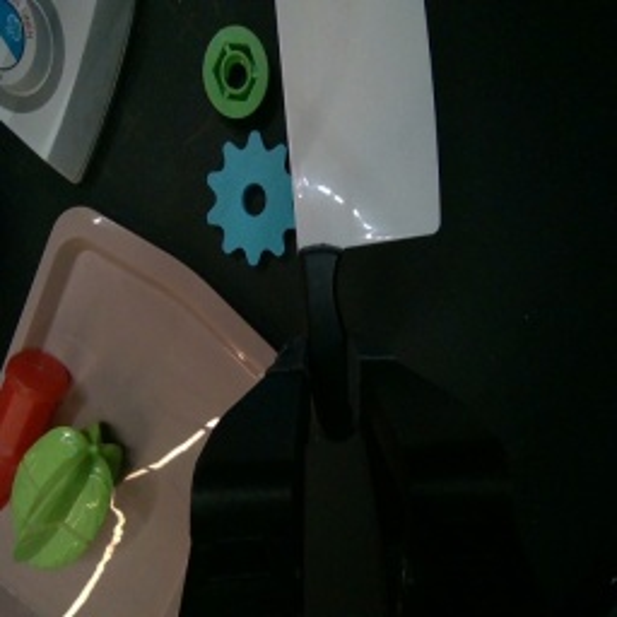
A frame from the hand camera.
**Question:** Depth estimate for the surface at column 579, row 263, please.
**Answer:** 7.6 inches, roughly.

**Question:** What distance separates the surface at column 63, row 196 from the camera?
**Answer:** The surface at column 63, row 196 sits about 8.0 inches away.

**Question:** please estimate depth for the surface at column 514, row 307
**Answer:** 7.8 inches, roughly.

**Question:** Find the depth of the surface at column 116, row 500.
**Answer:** Close to 8.8 inches.

